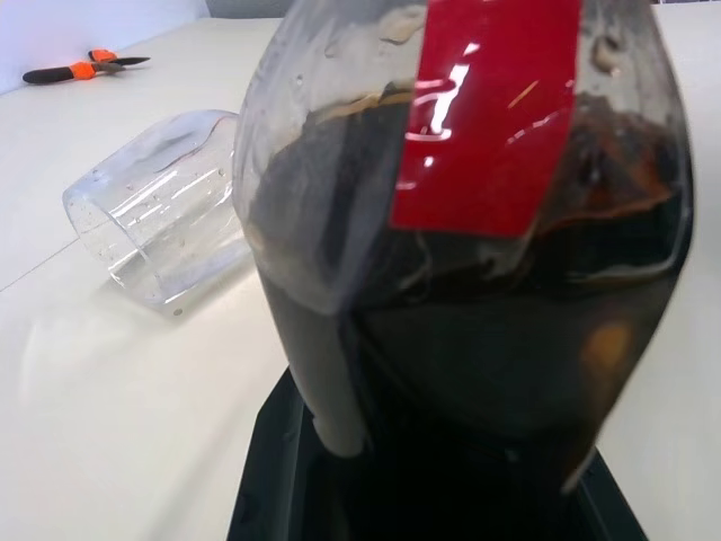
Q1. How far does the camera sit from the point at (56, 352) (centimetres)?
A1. 19.9 centimetres

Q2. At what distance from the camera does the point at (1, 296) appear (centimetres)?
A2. 23.5 centimetres

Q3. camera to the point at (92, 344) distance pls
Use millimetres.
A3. 200 millimetres

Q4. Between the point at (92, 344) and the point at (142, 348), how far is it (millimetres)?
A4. 26 millimetres

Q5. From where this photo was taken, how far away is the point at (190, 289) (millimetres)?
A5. 217 millimetres

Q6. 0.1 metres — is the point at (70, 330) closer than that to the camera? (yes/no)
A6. no

